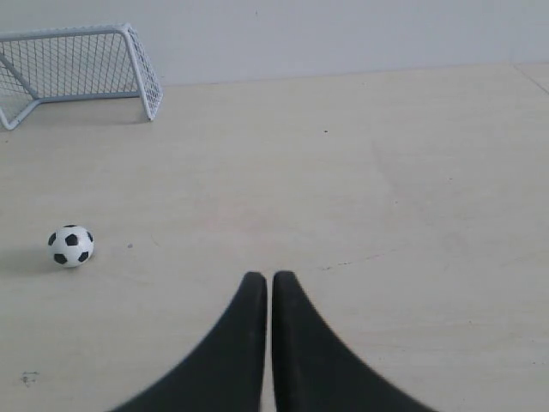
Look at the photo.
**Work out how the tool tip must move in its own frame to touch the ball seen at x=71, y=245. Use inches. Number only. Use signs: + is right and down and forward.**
(-6.4, 3.7, 8.2)

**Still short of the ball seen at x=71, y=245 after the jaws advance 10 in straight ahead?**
no

